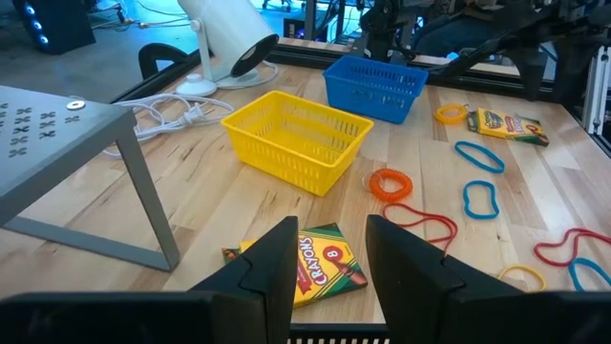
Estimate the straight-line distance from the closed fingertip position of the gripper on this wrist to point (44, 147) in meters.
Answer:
0.145

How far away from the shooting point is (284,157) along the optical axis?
33.7cm

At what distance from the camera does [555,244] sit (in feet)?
1.036

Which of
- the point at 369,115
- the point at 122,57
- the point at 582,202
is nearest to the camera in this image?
the point at 582,202

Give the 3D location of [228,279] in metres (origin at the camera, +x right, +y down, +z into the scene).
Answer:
(-0.016, 0.021, 0.062)

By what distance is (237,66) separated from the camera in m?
0.551

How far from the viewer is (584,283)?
0.282 m

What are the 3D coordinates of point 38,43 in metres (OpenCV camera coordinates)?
(-2.477, -1.211, 2.820)

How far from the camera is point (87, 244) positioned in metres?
0.286

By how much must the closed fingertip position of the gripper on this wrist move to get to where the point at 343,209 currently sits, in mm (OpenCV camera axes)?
(29, 19, 230)

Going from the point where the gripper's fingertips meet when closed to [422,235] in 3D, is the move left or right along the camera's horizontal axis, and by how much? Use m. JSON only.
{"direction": "right", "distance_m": 0.108}

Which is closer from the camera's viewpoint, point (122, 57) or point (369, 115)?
point (369, 115)

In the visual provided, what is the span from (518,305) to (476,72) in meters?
0.721

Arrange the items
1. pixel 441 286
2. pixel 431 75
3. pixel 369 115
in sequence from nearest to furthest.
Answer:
pixel 441 286
pixel 369 115
pixel 431 75

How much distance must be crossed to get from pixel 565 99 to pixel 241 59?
601 mm

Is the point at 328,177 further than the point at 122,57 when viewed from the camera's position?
No

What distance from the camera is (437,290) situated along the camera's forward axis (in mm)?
60

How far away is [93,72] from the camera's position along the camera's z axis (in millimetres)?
2609

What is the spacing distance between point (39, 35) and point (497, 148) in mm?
3767

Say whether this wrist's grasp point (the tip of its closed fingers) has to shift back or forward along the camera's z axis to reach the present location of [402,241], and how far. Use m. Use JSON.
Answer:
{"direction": "back", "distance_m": 0.027}

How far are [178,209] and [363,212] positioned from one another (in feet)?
0.652

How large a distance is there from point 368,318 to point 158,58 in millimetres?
602

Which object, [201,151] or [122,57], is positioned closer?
[201,151]

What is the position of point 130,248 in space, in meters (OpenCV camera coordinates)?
(-0.164, 0.068, 0.284)

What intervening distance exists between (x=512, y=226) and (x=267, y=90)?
1.422 feet

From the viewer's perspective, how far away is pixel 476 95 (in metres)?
0.596

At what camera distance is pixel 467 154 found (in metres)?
0.431
